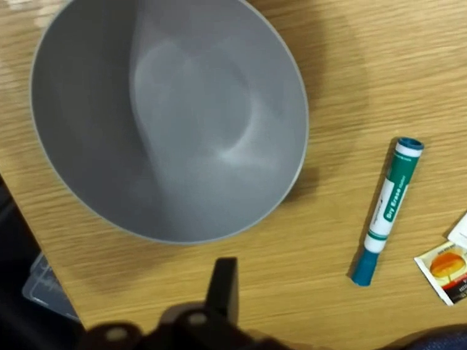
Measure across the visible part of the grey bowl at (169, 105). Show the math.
Real span ~ 16.3 cm
Edges: (34, 121), (307, 121)
Span in pixels = 307 - 34 = 273 px
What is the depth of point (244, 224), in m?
0.312
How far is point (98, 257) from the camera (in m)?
0.399
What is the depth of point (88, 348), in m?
0.102
